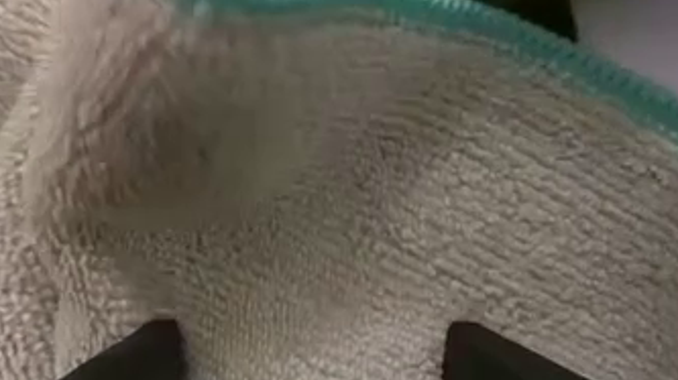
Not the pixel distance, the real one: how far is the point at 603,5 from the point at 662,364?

67 mm

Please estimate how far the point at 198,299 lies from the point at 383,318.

34 mm

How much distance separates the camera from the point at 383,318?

119 mm

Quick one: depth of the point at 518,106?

112 mm

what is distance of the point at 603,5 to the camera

134 mm

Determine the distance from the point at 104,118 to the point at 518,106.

66 mm

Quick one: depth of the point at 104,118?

100 mm

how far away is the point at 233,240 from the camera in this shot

116 mm

